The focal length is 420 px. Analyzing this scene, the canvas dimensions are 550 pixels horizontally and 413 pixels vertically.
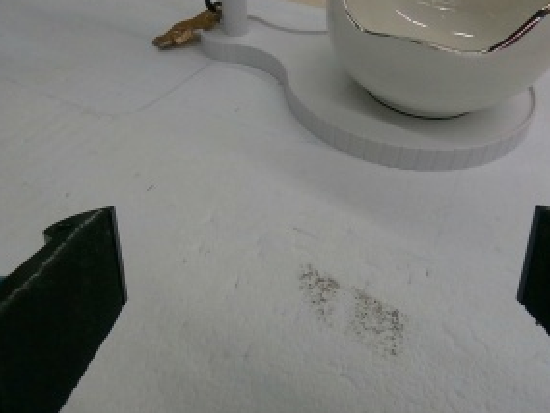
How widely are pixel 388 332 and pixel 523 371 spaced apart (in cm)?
5.1

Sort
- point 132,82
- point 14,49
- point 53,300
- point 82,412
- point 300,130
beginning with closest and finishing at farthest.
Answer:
point 53,300 → point 82,412 → point 300,130 → point 132,82 → point 14,49

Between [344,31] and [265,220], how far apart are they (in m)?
0.111

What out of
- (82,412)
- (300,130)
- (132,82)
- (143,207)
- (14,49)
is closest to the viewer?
(82,412)

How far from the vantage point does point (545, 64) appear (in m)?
0.211

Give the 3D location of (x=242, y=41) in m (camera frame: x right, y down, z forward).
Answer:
(-0.025, -0.128, 0.325)

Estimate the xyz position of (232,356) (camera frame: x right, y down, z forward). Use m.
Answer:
(-0.017, 0.059, 0.164)

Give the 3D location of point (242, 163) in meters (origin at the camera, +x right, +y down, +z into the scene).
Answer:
(-0.019, -0.025, 0.245)

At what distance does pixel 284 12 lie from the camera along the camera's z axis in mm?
397

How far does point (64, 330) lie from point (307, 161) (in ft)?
0.614

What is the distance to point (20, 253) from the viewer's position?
19.8 centimetres

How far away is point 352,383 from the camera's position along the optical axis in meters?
0.156

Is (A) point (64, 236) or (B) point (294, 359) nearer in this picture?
(A) point (64, 236)

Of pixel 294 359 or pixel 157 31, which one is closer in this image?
pixel 294 359

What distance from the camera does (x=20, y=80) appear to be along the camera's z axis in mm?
311

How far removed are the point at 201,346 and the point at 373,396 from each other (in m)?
0.068

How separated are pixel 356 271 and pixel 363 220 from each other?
3.2 centimetres

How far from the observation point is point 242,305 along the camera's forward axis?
0.179 m

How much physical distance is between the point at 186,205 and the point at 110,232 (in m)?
0.129

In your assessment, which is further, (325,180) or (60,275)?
(325,180)

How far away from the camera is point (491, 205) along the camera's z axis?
221 mm

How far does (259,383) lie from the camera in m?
0.156

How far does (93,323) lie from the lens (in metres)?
0.083
